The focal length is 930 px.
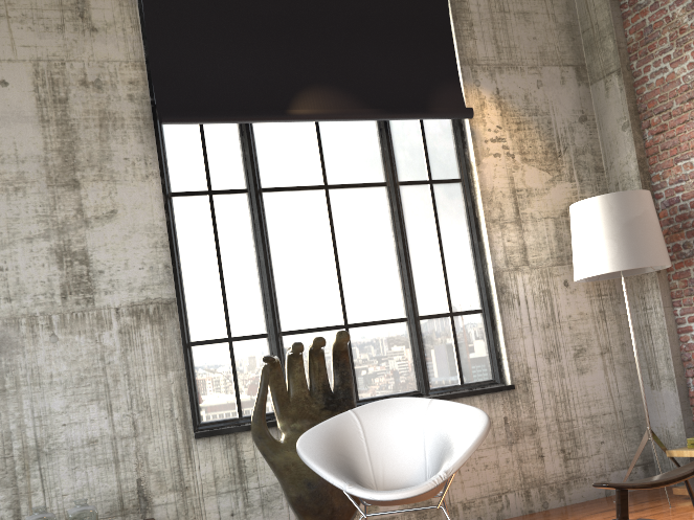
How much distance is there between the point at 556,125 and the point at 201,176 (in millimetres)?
3037

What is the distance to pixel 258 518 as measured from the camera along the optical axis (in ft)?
19.9

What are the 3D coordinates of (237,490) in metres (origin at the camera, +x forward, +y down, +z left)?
(6.05, 1.53, 0.73)

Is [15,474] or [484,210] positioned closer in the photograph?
[15,474]

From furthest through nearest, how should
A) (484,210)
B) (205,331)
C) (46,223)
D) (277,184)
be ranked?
(484,210)
(277,184)
(205,331)
(46,223)

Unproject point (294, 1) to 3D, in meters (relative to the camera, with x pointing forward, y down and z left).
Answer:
(6.89, -1.89, 0.39)

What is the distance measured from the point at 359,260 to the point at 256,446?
1.78m

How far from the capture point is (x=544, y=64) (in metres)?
7.78

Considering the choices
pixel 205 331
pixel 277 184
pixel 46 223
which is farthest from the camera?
pixel 277 184

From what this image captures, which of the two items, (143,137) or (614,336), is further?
(614,336)

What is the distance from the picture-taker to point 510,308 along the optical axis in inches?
284

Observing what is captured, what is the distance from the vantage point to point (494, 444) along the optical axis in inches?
273

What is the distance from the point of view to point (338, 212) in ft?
22.5

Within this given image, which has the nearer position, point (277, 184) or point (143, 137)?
point (143, 137)

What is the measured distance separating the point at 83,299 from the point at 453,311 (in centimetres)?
280

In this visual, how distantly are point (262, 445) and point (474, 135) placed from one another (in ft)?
10.2

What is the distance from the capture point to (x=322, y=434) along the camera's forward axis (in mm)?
5133

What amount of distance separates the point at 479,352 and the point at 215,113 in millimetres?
2689

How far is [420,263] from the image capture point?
279 inches

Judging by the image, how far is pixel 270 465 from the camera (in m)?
5.63

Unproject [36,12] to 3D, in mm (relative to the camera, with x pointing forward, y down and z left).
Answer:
(6097, -1621, 2035)

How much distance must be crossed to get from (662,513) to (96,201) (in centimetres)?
430

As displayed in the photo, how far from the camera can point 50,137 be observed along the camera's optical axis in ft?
19.6
